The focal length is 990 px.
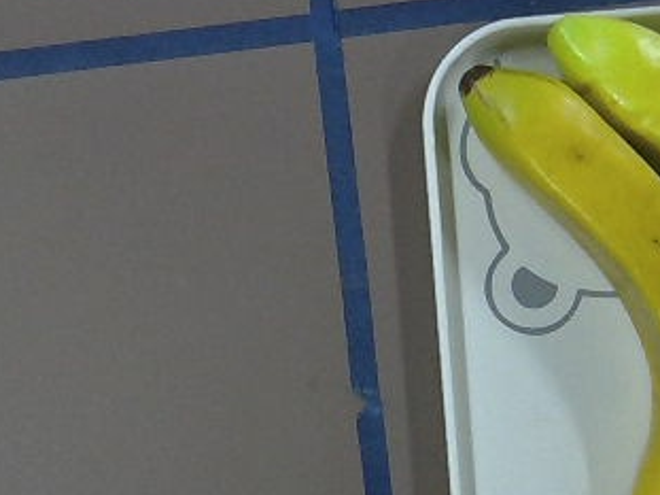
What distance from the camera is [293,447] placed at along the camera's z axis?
1.182ft

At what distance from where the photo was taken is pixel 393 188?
0.364m

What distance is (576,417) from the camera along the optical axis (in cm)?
37.1

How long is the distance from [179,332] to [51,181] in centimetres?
7.1

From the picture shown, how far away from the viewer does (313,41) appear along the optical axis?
35.9 cm

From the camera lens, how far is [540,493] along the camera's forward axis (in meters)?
0.369

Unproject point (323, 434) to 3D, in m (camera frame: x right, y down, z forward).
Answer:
(-0.002, 0.069, 0.361)

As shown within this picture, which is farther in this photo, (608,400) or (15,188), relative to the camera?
(608,400)

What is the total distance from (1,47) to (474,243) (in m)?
0.184

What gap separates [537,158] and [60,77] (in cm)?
16.7

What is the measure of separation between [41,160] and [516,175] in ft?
0.546

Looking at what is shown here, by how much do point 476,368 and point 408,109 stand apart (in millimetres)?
97

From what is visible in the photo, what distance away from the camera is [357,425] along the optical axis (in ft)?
1.190

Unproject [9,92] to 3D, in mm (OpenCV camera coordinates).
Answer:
(-114, -56, 348)

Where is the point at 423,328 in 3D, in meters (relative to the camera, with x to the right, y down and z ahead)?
(0.034, 0.030, 0.365)

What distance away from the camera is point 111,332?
0.353 metres

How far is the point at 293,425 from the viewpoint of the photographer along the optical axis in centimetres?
36.0

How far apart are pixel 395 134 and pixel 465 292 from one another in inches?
2.45

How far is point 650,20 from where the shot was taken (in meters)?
0.364
